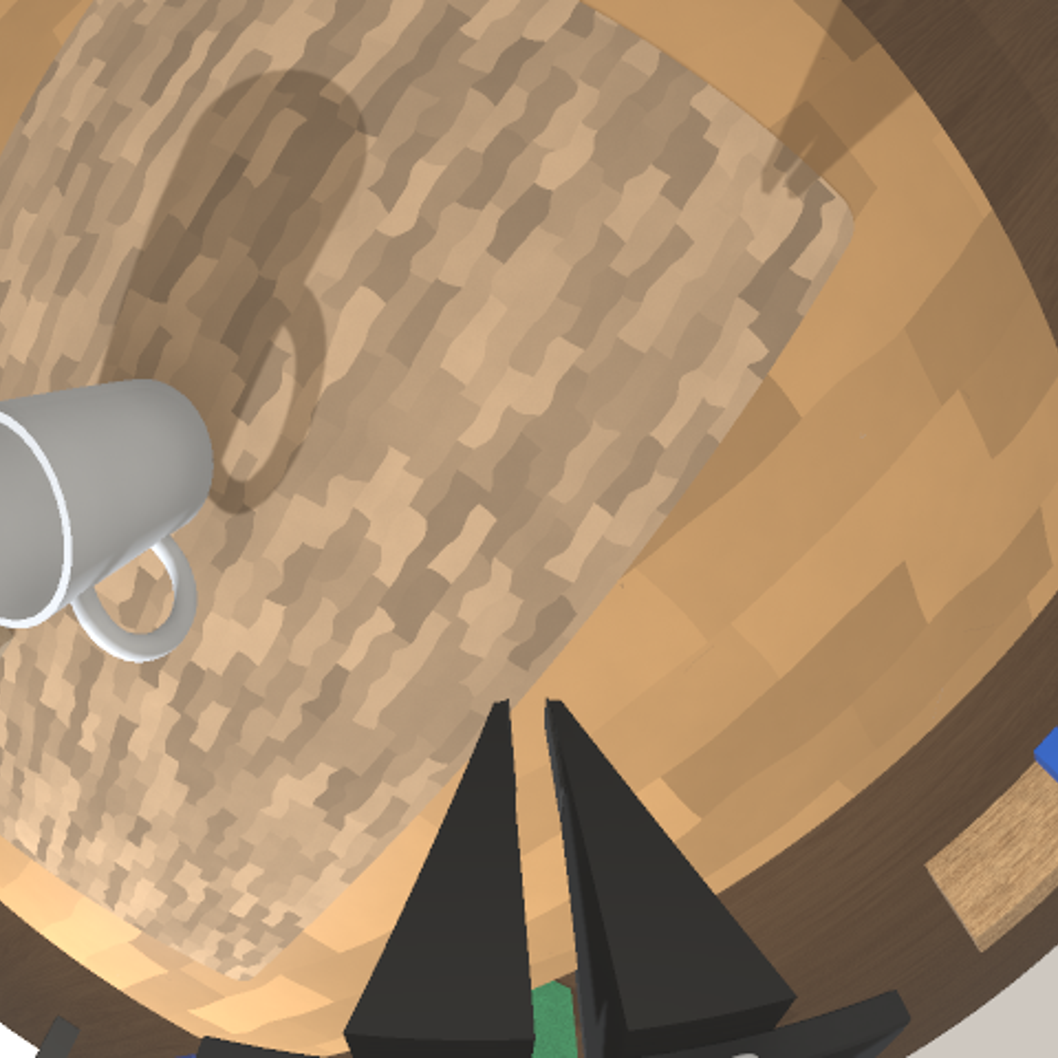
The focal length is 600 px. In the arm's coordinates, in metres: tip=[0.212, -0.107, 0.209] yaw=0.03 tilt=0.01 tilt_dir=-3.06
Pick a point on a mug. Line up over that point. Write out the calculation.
Mug: pixel (104, 490)
Spot straight below the gripper: (506, 538)
Error right in the image: about -0.126 m
Error up in the image: about 0.044 m
Image right, in the arm's axes = (cos(yaw), sin(yaw)) = (cos(0.03), sin(0.03)) = (1.000, 0.030)
Image up, in the arm's axes = (-sin(yaw), cos(yaw)) = (-0.030, 1.000)
Move = error right * image right + error up * image up = -0.126 * (1.000, 0.030) + 0.044 * (-0.030, 1.000) = (-0.127, 0.040) m
New position = tip + move = (0.212, -0.107) + (-0.127, 0.040) = (0.085, -0.067) m
Distance to move = sqrt((-0.127)^2 + 0.040^2) = 0.133 m
Lined up to begin with (within 0.02 m)? 0.133 >= 0.02, so no
